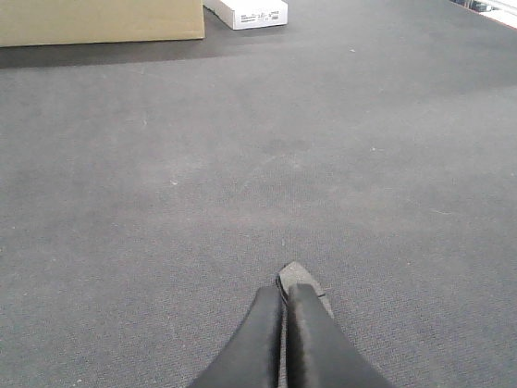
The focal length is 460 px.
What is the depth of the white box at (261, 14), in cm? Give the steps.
Actual span ≈ 17.3 cm
Endpoints: (216, 14), (287, 14)
Span in pixels = 287 - 216 = 71 px
Distance from the camera = focal length · actual span / span in pixels = 460 · 17.3 / 71 = 112.1 cm
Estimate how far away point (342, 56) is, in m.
0.94
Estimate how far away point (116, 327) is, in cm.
38.5
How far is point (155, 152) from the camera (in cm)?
61.7
